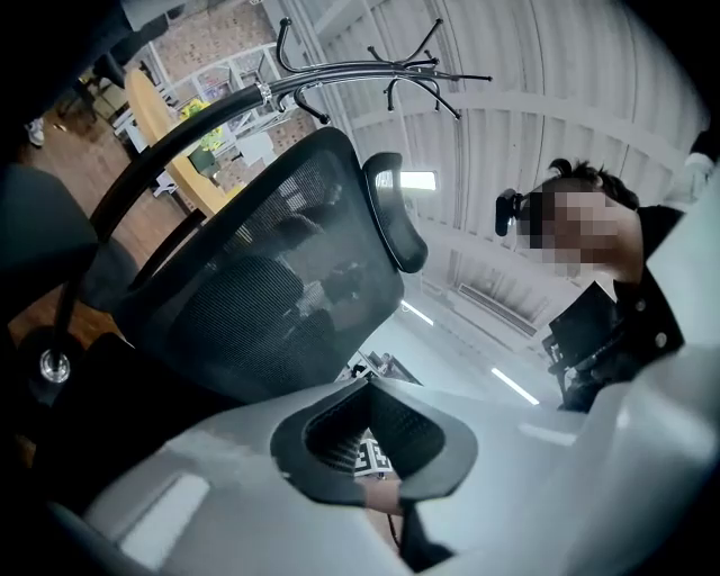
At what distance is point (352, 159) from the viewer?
29.6cm

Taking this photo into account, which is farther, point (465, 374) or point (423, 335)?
point (423, 335)

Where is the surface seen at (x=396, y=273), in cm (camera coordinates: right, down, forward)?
(9.4, -5.5, 49.9)

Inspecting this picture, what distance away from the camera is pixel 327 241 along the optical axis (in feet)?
1.036

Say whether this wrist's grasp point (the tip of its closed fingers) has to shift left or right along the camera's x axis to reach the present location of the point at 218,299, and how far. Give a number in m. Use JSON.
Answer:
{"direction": "left", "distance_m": 0.213}

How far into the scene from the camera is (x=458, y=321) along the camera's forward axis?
9.522 ft

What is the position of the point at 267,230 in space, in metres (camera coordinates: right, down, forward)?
(-0.146, -0.094, 0.228)

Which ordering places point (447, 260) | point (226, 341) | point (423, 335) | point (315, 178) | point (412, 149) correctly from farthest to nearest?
point (423, 335), point (447, 260), point (412, 149), point (315, 178), point (226, 341)

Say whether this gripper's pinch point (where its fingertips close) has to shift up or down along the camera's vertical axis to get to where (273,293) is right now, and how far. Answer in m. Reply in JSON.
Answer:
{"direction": "up", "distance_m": 0.052}

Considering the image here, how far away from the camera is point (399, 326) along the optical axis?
4270 mm

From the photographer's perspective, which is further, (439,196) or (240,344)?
(439,196)

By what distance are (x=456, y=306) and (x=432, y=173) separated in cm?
211.7

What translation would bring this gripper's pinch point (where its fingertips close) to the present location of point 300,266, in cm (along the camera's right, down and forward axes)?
(-11.9, -10.0, 17.6)

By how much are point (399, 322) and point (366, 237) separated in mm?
4136

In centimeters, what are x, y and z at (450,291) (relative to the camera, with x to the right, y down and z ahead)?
(139.6, -0.9, 261.2)

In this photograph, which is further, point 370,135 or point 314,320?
point 370,135

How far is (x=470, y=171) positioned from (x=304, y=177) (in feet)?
6.680

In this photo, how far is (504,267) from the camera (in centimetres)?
165.3

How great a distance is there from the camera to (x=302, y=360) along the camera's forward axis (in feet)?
1.068

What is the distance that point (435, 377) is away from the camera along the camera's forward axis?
11.248 feet

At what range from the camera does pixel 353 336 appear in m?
0.421

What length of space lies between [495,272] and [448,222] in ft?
3.151

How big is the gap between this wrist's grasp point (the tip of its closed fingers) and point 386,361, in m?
3.716

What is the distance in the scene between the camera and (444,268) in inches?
109.72

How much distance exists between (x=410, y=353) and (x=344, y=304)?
155.09 inches

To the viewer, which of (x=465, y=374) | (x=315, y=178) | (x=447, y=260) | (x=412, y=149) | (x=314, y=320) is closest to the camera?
(x=315, y=178)

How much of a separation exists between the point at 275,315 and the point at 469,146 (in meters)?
2.162
